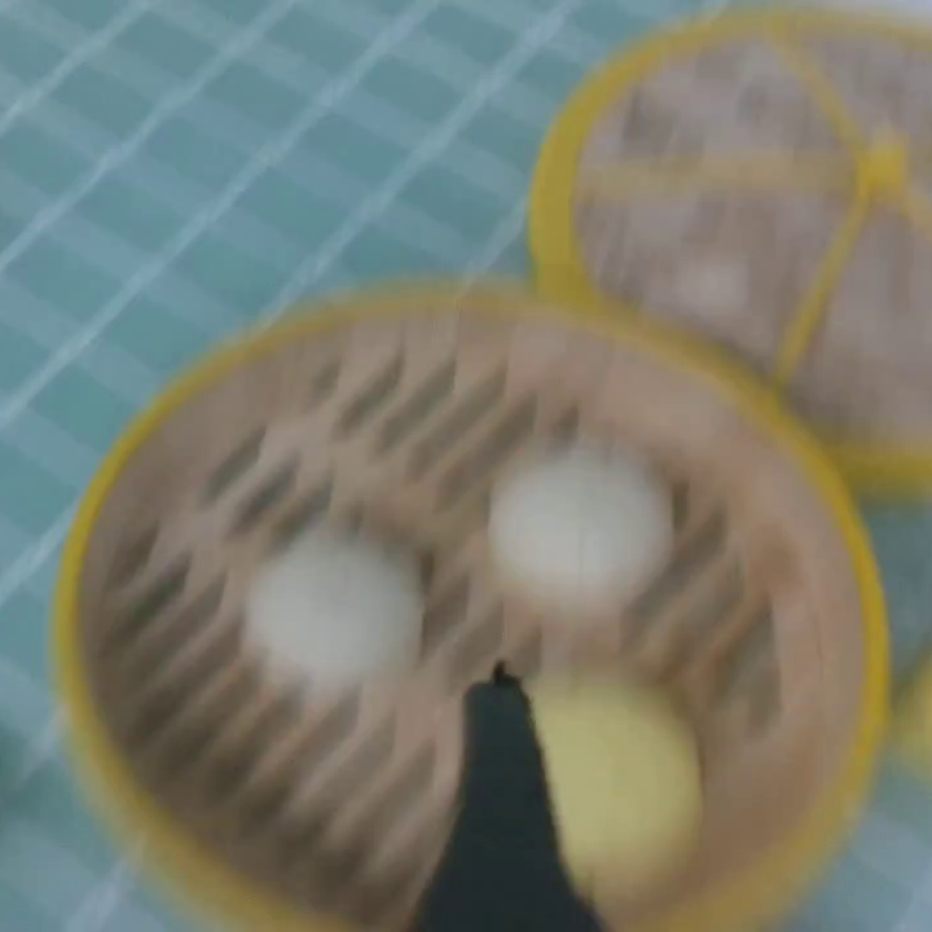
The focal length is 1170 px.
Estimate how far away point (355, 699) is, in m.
0.366
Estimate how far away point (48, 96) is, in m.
0.588
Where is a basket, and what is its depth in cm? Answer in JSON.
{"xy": [354, 422], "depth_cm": 40.8}
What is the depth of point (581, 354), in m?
0.392
